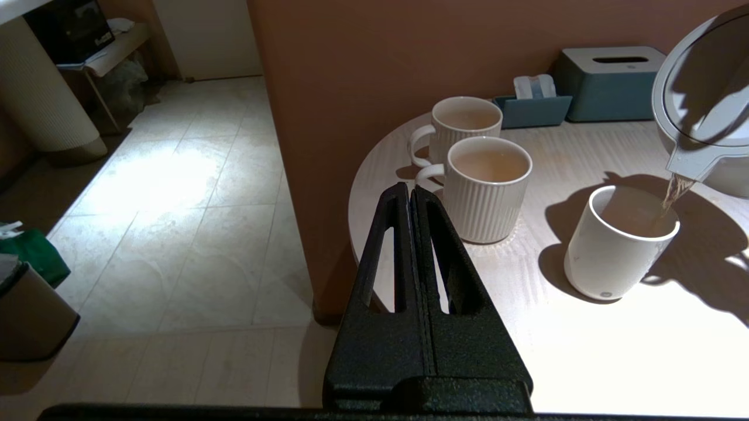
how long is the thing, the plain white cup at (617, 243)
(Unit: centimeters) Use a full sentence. Judging from the image, the plain white cup at (617, 243) is about 11.9 cm long.
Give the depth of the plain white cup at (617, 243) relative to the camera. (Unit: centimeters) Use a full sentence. In camera coordinates, the plain white cup at (617, 243) has a depth of 33.2 cm.
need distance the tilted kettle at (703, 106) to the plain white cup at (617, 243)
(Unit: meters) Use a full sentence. Measured point to point, the tilted kettle at (703, 106) and the plain white cup at (617, 243) are 0.141 m apart.
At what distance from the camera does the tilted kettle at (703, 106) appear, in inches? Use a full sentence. Looking through the camera, the tilted kettle at (703, 106) is about 12.7 in away.
